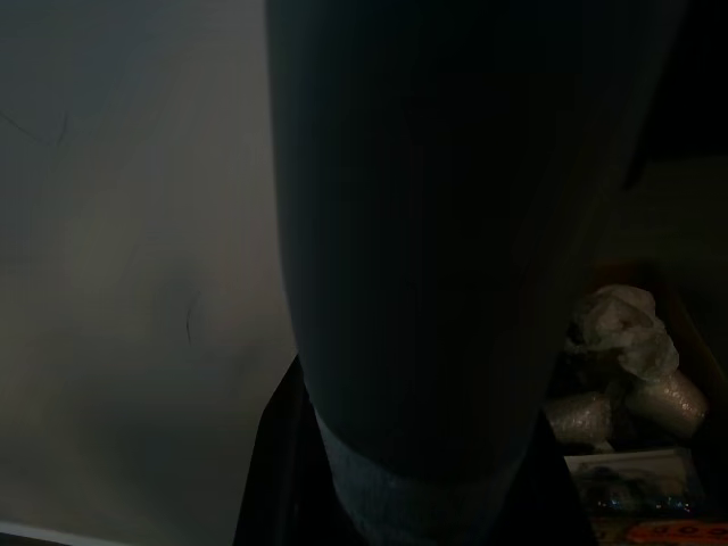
**please estimate depth for pixel (429, 355)**
about 0.072 m

**How far apart are pixel (653, 369) and pixel (408, 57) in real space, point to point?**
about 0.676 m

**Where along the depth axis is pixel (424, 152), counting from the camera?**
about 0.070 m

**What depth does the camera see pixel (481, 432) at?**
about 0.073 m

**Work out how far pixel (408, 57) is from the camera's viewpoint.**
about 0.070 m

**Pixel (653, 369) is how far from the camera?**
about 0.611 m

**What depth would a depth sensor at the camera report for pixel (395, 106)?**
about 0.071 m

